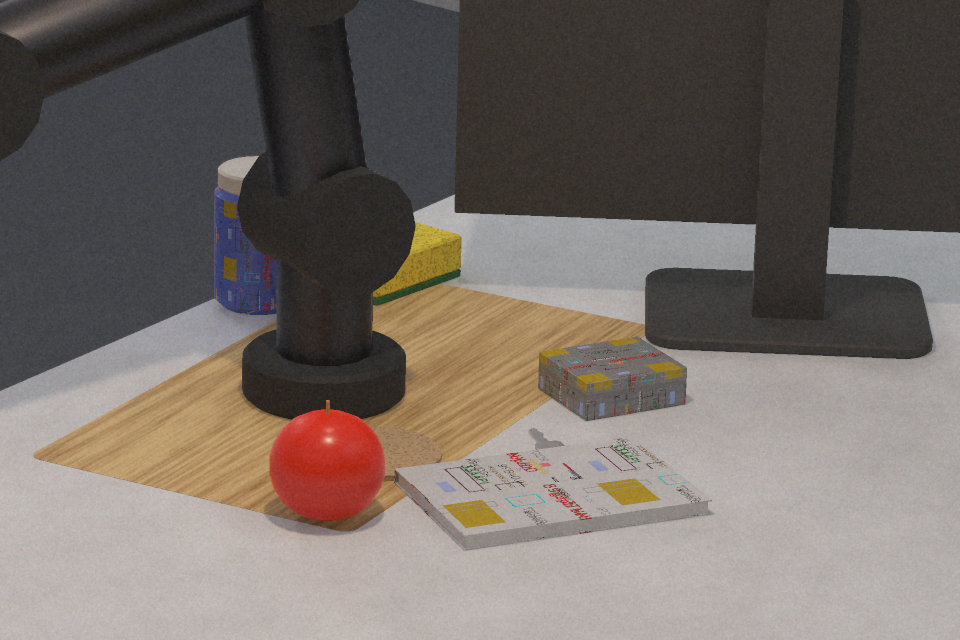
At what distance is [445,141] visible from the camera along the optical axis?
6.406m

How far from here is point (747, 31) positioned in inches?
102.14

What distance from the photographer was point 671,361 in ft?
8.160

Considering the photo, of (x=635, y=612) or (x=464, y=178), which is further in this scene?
(x=464, y=178)

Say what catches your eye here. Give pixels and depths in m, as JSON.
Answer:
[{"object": "book", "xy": [550, 493], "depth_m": 2.294}, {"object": "monitor", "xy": [726, 148], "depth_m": 2.626}]

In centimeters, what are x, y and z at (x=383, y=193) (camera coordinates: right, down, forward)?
(-6.8, -8.9, 240.3)

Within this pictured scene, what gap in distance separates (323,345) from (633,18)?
37.1 centimetres

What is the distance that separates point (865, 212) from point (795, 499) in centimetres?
38.4

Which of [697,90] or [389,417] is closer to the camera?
[389,417]

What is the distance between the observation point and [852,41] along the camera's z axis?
2593mm

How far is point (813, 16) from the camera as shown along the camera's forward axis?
2.561 meters

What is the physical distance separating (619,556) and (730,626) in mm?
123

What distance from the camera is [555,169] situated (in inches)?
103.87

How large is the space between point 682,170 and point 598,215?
7.4cm

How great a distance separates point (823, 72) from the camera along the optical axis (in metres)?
2.575

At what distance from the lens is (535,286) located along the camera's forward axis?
107.46 inches

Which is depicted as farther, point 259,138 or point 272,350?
point 259,138

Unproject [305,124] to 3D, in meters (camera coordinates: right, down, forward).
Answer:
(-0.121, -0.136, 2.375)
